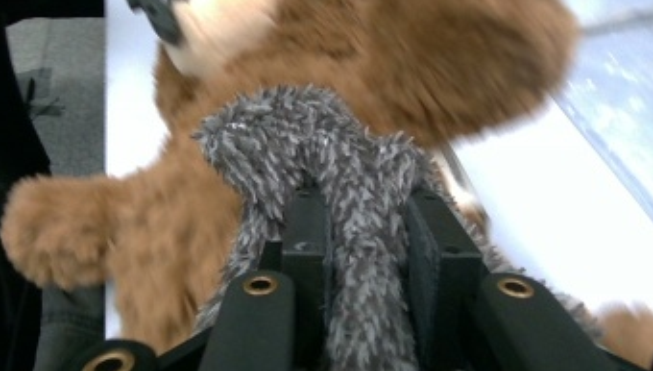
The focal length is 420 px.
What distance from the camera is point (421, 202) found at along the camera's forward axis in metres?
0.09

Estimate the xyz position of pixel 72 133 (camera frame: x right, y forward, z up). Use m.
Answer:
(-0.735, 1.193, 0.150)

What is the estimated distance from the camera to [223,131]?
0.356 ft

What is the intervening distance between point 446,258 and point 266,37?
0.16 m

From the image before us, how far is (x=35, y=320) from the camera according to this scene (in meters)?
0.28

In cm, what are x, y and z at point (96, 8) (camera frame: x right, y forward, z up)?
(-65.7, 118.4, 50.6)

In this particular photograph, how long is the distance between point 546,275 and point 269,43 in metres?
0.18

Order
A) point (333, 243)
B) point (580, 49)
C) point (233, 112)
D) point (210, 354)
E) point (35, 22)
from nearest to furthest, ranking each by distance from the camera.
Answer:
point (210, 354), point (333, 243), point (233, 112), point (580, 49), point (35, 22)

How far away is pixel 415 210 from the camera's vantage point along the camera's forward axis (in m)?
0.09

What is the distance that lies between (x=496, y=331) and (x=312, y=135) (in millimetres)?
64

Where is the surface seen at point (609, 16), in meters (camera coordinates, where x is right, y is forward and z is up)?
(0.232, 0.343, 0.139)

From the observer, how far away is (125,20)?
1.144 feet

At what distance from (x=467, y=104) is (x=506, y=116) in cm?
1.5

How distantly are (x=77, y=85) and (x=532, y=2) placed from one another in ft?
4.84

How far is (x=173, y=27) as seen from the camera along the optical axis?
0.613ft

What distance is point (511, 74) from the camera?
0.483 feet

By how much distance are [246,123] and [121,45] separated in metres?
0.28

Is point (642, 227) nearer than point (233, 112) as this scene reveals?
No

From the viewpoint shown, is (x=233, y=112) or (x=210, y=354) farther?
(x=233, y=112)

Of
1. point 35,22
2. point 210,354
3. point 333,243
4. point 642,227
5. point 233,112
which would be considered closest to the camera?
point 210,354

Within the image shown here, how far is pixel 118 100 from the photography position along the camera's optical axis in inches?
11.61

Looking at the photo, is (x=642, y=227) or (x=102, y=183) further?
(x=642, y=227)

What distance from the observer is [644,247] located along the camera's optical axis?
22.5cm
